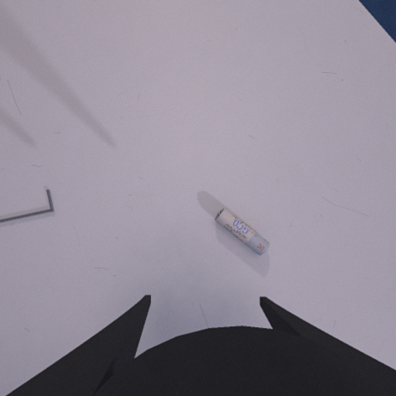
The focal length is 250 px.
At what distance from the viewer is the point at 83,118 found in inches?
8.79

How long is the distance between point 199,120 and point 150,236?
11.5cm

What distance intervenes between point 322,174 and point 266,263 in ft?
0.312

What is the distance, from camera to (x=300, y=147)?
23.0 cm

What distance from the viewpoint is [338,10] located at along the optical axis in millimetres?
230

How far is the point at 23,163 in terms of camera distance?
0.222 meters

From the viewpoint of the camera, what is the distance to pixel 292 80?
22.9 cm

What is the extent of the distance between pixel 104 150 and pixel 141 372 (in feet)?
0.695

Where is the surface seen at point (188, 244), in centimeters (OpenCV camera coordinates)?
(-0.8, 4.2, 22.7)

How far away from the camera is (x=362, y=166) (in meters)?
0.232

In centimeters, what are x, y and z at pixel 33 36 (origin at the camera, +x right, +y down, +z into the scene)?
(-15.1, -14.8, 22.1)

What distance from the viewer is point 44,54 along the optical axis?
0.222m

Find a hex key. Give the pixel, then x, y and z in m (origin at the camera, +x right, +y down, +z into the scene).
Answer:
(30,214), at (-0.153, 0.015, 0.219)

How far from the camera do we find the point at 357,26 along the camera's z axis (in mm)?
231

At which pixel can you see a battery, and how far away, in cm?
(242,231), 21.4 cm
